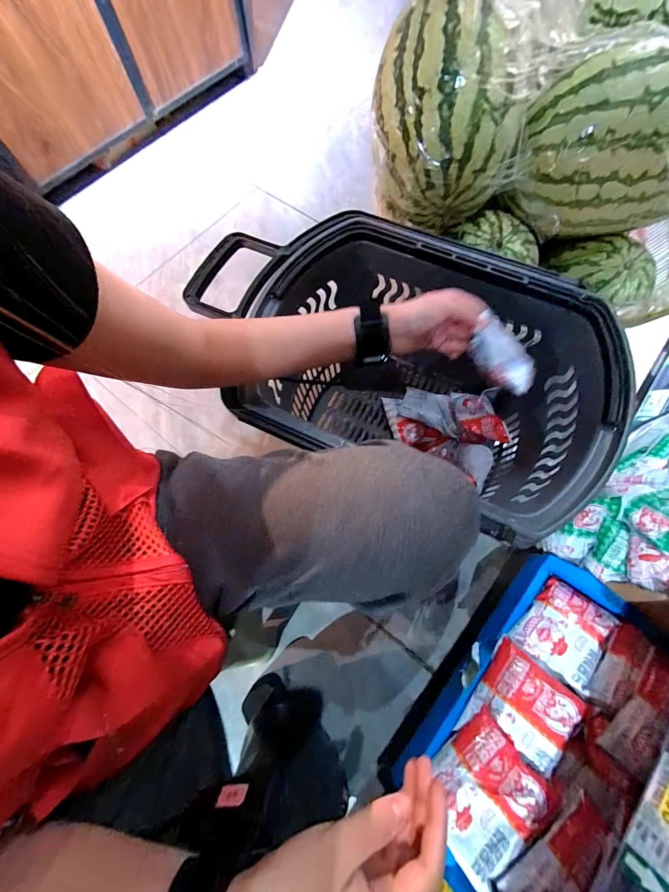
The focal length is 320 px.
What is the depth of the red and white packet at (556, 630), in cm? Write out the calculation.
Opposite edges: (508, 634), (589, 694)
Real size ≈ 14.5 cm
Apparent size = √((589 − 508)² + (694 − 634)²) = 101 px
Depth = focal length × real size ÷ apparent size = 320 × 14.5 ÷ 101 = 45.9 cm
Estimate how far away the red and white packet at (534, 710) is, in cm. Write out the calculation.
Opposite edges: (485, 671), (568, 742)
Real size ≈ 14.3 cm
Apparent size = √((568 − 485)² + (742 − 671)²) = 109 px
Depth = focal length × real size ÷ apparent size = 320 × 14.3 ÷ 109 = 42.0 cm
